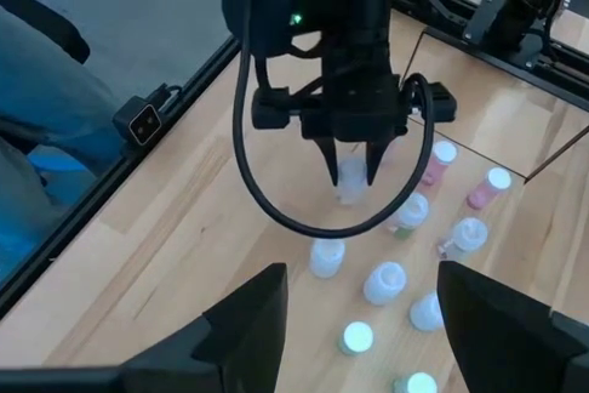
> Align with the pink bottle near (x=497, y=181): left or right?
Easy: right.
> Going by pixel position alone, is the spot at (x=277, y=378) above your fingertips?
No.
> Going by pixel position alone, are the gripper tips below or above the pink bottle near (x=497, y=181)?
In the picture, the gripper tips are below the pink bottle near (x=497, y=181).
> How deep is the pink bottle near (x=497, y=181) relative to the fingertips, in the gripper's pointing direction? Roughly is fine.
Around 0.33 metres to go.
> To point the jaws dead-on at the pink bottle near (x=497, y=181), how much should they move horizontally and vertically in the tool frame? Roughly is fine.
Move 0.18 metres to the right and 0.06 metres down.
